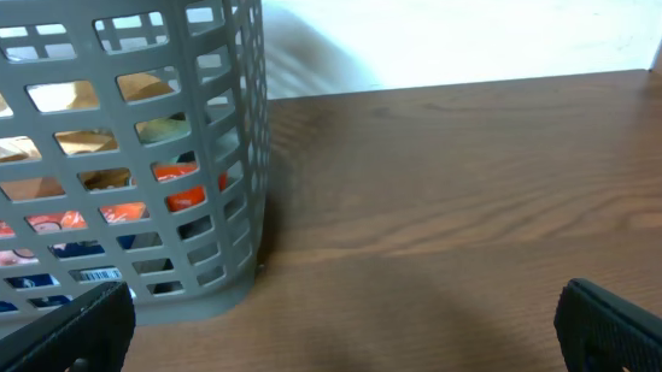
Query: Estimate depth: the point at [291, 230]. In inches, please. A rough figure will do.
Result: The camera is 14 inches from the point at [291, 230].
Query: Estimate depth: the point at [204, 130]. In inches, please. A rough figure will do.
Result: The camera is 8 inches from the point at [204, 130].
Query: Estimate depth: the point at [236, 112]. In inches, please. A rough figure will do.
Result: The camera is 8 inches from the point at [236, 112].
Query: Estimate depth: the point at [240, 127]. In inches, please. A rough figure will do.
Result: The camera is 9 inches from the point at [240, 127].
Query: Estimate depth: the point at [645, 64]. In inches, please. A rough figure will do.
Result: The camera is 24 inches from the point at [645, 64].
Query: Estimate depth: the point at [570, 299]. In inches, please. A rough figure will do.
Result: The camera is 3 inches from the point at [570, 299].
